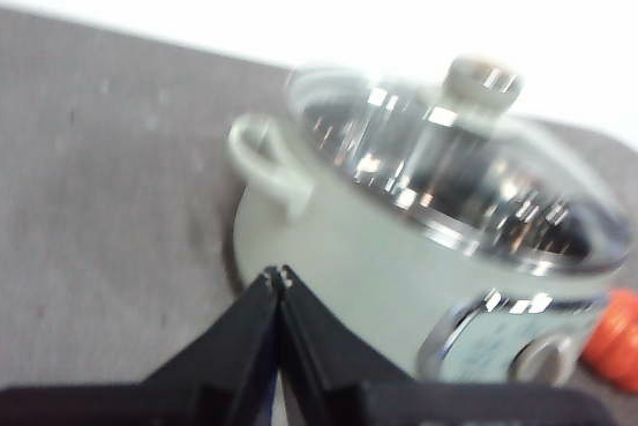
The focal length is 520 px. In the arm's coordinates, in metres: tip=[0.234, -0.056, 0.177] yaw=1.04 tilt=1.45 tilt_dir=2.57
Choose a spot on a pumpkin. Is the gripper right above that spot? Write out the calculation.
Pumpkin: at (617, 337)
Where the gripper would land: below the picture
Error right in the picture ≈ 0.314 m
Error up in the picture ≈ 0.195 m
Picture right, in the arm's axes = (cos(yaw), sin(yaw)) = (cos(1.04), sin(1.04)) = (0.506, 0.862)
Picture up, in the arm's axes = (-sin(yaw), cos(yaw)) = (-0.862, 0.506)
Move = error right * picture right + error up * picture up = 0.314 * (0.506, 0.862) + 0.195 * (-0.862, 0.506) = (-0.009, 0.369) m
Target = tip + move = (0.234, -0.056) + (-0.009, 0.369) = (0.225, 0.313) m
Length of the move = sqrt((-0.009)^2 + 0.369^2) = 0.369 m
Lined up (within 0.02 m)? 0.369 >= 0.02, so no
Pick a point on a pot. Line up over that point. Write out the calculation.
Pot: at (408, 245)
Where the gripper would land: below the picture
Error right in the picture ≈ 0.082 m
Error up in the picture ≈ 0.109 m
Picture right, in the arm's axes = (cos(yaw), sin(yaw)) = (cos(1.04), sin(1.04)) = (0.506, 0.862)
Picture up, in the arm's axes = (-sin(yaw), cos(yaw)) = (-0.862, 0.506)
Move = error right * picture right + error up * picture up = 0.082 * (0.506, 0.862) + 0.109 * (-0.862, 0.506) = (-0.052, 0.126) m
Target = tip + move = (0.234, -0.056) + (-0.052, 0.126) = (0.182, 0.070) m
Length of the move = sqrt((-0.052)^2 + 0.126^2) = 0.136 m
Already lined up (within 0.02 m)? 0.136 >= 0.02, so no
